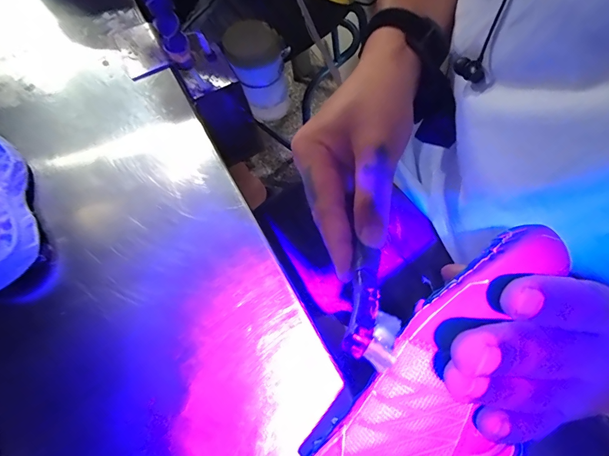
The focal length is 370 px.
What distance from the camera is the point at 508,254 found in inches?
5.76

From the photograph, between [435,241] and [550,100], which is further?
[435,241]

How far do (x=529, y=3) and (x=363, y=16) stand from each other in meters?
0.762

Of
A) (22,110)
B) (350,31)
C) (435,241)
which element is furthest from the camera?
(350,31)

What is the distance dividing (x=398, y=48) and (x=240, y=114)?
1.145ft

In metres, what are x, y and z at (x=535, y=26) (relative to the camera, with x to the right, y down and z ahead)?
(0.122, -0.106, 0.179)

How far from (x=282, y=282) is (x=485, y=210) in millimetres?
174

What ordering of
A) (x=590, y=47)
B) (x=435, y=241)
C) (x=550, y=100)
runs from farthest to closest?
(x=435, y=241)
(x=550, y=100)
(x=590, y=47)

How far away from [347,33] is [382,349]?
0.912 meters

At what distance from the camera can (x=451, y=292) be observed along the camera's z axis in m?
0.157

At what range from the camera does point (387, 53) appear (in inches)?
9.57

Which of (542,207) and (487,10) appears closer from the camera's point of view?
(542,207)

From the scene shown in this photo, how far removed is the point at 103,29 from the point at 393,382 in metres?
0.535

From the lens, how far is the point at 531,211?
0.644 ft

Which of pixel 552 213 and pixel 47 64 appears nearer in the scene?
pixel 552 213

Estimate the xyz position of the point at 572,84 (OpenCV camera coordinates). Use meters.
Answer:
(0.138, -0.074, 0.172)

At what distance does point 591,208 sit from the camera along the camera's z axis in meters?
0.166

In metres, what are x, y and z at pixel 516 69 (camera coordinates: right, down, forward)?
(0.124, -0.092, 0.199)

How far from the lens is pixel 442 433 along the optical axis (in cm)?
16.5

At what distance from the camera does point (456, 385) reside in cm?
12.7

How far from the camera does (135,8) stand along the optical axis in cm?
48.8

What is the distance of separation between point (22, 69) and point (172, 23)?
0.659 ft

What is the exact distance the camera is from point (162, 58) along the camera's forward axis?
45.1cm
